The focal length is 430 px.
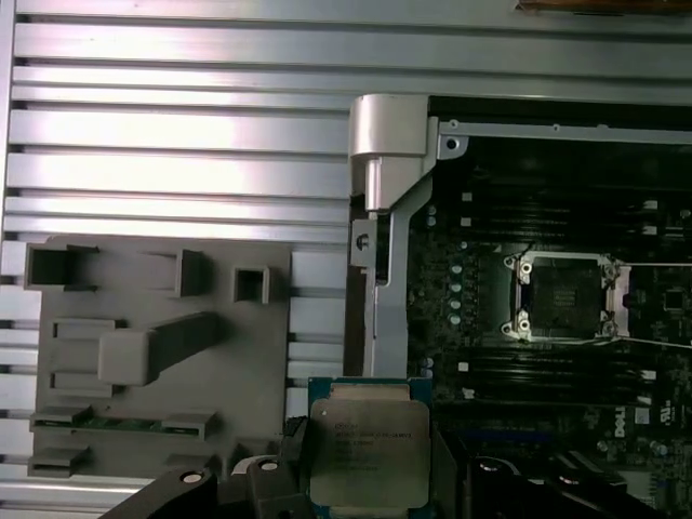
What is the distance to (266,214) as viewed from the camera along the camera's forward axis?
37.9 centimetres

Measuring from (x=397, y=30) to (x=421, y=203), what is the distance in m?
0.24

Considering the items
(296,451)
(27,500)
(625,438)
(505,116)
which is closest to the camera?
(296,451)

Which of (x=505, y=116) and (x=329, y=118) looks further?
(x=329, y=118)

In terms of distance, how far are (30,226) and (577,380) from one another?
49.5cm

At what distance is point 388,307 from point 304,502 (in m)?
0.13

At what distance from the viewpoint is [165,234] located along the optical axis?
1.248 ft

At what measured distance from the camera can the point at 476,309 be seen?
35.3cm

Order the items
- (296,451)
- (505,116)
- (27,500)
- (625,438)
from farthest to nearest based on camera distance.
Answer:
(27,500) > (625,438) > (505,116) > (296,451)

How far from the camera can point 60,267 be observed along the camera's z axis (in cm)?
36.3

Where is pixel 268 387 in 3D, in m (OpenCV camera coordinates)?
(-0.066, 0.106, 0.370)

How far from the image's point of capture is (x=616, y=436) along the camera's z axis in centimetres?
35.0

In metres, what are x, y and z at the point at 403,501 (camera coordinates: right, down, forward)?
(0.021, 0.083, 0.150)

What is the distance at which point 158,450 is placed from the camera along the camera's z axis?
0.37 m

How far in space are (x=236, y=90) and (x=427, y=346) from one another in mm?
280

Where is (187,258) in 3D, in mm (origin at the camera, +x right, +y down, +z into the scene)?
(-126, -5, 344)

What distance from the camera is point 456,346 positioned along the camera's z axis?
35.4 cm

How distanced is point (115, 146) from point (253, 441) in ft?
0.95

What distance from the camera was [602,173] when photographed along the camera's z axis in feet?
1.01

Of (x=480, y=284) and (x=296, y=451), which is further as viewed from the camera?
(x=480, y=284)

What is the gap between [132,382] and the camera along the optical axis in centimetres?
23.1

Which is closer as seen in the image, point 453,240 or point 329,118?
point 453,240

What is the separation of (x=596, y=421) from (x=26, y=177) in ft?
1.77
